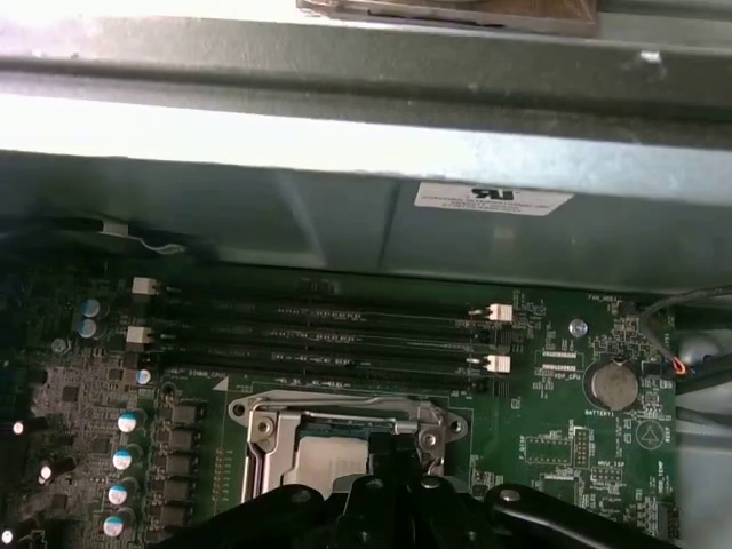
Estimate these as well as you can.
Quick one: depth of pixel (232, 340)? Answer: 19.9 cm
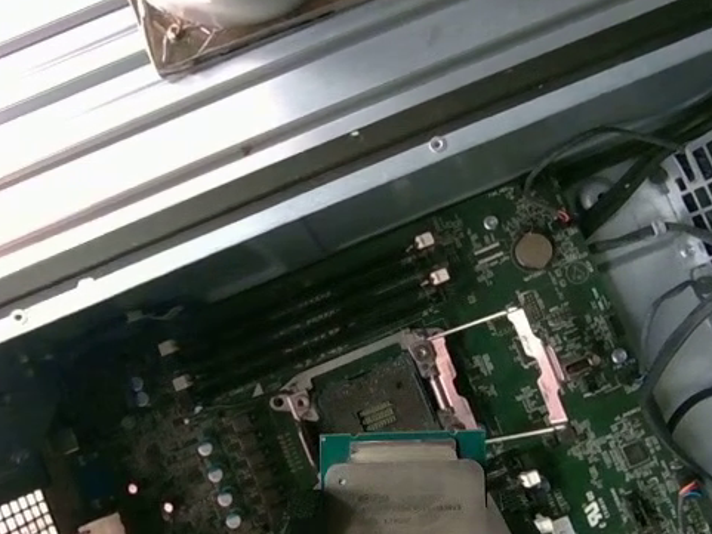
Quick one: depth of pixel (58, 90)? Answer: 37.5 cm
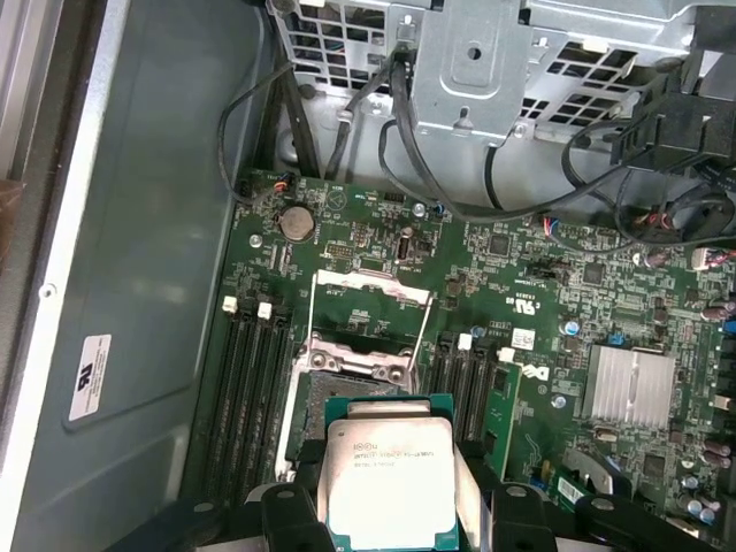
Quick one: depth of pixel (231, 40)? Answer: 23.7 cm
